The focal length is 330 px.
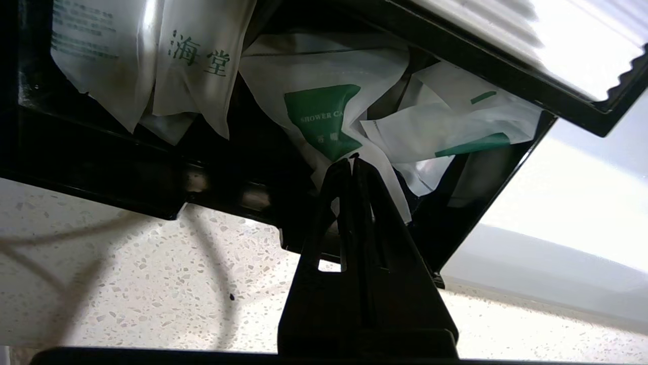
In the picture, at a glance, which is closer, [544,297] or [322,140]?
[322,140]

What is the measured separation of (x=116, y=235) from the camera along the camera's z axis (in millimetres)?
196

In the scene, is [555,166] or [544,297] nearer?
[555,166]

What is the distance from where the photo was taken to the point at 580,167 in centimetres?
21.6

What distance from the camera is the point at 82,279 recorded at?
0.686ft

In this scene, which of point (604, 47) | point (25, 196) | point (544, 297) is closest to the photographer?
point (604, 47)

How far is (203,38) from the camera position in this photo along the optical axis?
107 millimetres

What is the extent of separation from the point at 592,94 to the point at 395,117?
0.063 metres

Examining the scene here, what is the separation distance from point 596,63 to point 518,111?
0.025 m

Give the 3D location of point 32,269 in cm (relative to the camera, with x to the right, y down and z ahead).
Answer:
(-17.7, 5.0, 20.2)

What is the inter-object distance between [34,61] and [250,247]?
138 millimetres

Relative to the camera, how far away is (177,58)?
0.111m

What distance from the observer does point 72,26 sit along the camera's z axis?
108 millimetres

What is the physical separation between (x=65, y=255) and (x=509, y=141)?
0.245 meters

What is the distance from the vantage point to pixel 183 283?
22.0 cm

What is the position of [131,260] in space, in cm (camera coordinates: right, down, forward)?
(-11.9, 4.6, 20.6)

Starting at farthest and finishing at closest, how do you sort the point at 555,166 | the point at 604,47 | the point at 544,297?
the point at 544,297 → the point at 555,166 → the point at 604,47

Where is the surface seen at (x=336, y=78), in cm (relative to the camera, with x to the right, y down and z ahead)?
(0.5, -3.8, 11.4)

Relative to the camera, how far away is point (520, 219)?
8.99 inches

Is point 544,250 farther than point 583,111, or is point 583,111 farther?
point 544,250

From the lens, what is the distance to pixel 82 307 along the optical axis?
221 mm

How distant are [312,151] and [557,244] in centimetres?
22.0

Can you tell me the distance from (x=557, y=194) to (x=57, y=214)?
31.0cm
